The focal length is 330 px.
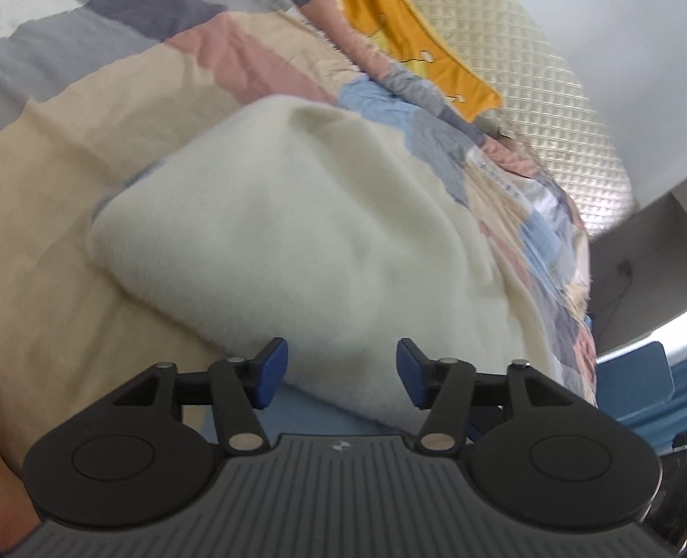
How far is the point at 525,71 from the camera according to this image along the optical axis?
0.86 meters

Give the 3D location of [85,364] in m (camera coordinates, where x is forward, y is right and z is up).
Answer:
(0.131, -0.140, -0.048)

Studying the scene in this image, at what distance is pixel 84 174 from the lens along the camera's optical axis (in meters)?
0.17

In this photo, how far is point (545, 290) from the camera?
2.394 feet

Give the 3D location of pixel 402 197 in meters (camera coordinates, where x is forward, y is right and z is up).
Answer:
(0.283, 0.053, 0.073)

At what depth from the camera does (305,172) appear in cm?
24.8

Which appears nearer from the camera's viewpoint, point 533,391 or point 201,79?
point 533,391

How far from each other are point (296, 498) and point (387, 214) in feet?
0.82

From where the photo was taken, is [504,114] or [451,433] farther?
[504,114]

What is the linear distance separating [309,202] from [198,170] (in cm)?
8.2

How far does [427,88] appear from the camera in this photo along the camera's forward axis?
68.0cm

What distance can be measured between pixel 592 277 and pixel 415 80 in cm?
154.2

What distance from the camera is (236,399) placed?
0.08 metres

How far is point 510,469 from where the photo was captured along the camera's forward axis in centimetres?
4.7

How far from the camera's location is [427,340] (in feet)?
0.66

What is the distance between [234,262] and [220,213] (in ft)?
0.10

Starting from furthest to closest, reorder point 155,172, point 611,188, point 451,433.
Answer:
1. point 611,188
2. point 155,172
3. point 451,433

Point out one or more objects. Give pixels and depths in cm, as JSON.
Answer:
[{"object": "cream fleece garment", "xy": [300, 223], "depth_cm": 20.2}, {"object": "yellow cushion", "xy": [431, 54], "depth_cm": 80.3}, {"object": "quilted cream headboard", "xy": [561, 127], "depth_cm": 96.2}]
